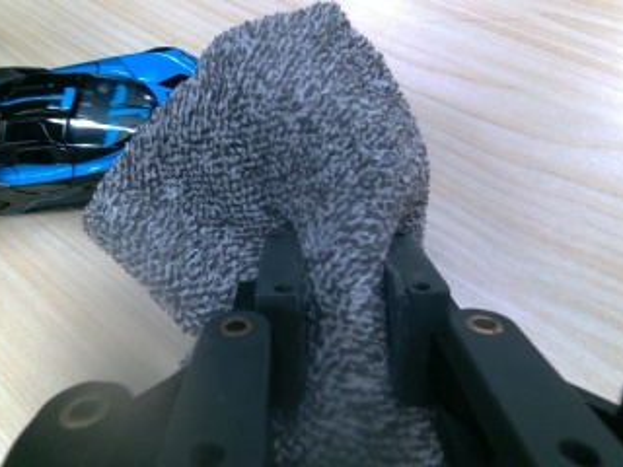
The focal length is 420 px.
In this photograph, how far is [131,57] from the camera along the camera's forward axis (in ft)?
0.58

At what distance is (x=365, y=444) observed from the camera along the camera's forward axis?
0.07 meters

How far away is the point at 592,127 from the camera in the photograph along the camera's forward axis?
17.6 centimetres

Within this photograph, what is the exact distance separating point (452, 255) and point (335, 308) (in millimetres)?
93

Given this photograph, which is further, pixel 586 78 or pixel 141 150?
pixel 586 78

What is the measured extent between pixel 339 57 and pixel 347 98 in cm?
1.2

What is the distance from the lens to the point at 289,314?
0.07 metres

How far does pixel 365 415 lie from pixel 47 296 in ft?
0.48

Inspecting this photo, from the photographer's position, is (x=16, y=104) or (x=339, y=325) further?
(x=16, y=104)

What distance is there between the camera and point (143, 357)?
0.15 metres

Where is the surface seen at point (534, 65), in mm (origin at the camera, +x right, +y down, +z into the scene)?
(99, -75, 191)

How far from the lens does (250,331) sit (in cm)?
6.6

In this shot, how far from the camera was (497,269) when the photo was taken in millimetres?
156

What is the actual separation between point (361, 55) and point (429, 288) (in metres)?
0.06

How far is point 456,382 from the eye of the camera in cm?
6.5

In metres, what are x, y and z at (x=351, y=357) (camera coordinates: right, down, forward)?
(0.007, 0.022, 0.076)

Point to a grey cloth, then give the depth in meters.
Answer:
[275, 166], 0.090 meters

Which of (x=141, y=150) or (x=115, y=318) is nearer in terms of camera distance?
(x=141, y=150)
